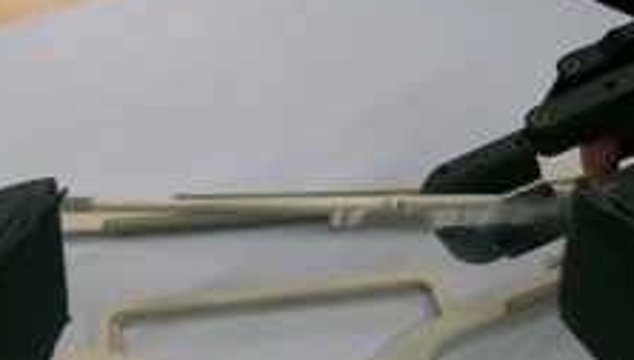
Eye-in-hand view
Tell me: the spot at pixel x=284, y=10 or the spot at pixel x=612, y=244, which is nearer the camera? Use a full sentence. In the depth comparison of the spot at pixel x=284, y=10 and the spot at pixel x=612, y=244, the closer one is the spot at pixel x=612, y=244.
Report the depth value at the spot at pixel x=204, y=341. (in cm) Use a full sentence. From the look of it, the spot at pixel x=204, y=341 is 25.9cm from the camera.
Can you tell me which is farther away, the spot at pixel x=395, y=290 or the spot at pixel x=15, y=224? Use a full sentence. Out of the spot at pixel x=395, y=290 and the spot at pixel x=15, y=224, the one further from the camera is the spot at pixel x=395, y=290.
